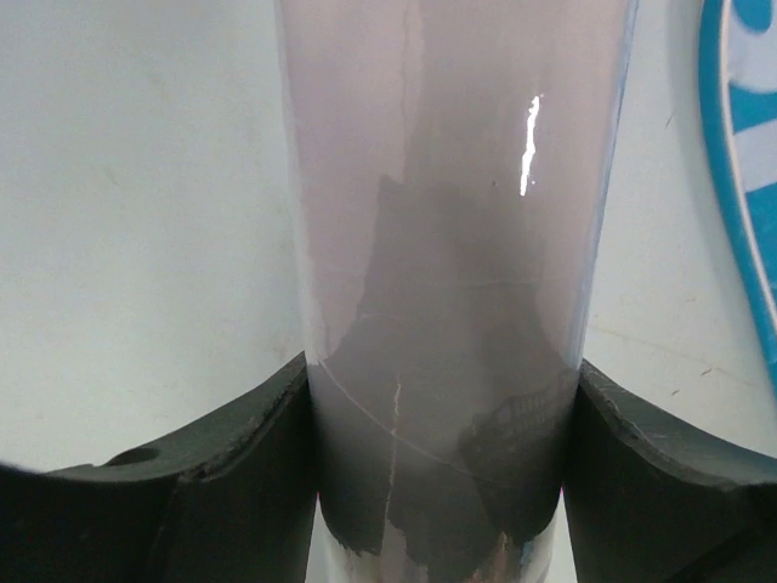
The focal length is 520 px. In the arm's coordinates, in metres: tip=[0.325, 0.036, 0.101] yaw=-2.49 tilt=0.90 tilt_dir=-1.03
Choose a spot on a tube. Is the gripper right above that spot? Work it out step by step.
Tube: pixel (452, 94)
Spot straight below the gripper: (445, 354)
Gap right in the picture ≈ -0.009 m
Gap up in the picture ≈ 0.042 m
Picture right, in the arm's axes = (cos(yaw), sin(yaw)) = (cos(-2.49), sin(-2.49)) = (-0.795, -0.606)
Picture up, in the arm's axes = (-sin(yaw), cos(yaw)) = (0.606, -0.795)
Move = gap right × picture right + gap up × picture up = -0.009 × (-0.795, -0.606) + 0.042 × (0.606, -0.795) = (0.033, -0.028) m
New position = tip + move = (0.325, 0.036) + (0.033, -0.028) = (0.358, 0.008) m
Distance to move = √(0.033² + (-0.028)²) = 0.043 m
Lined up (within 0.02 m)? 0.043 ≥ 0.02, so no
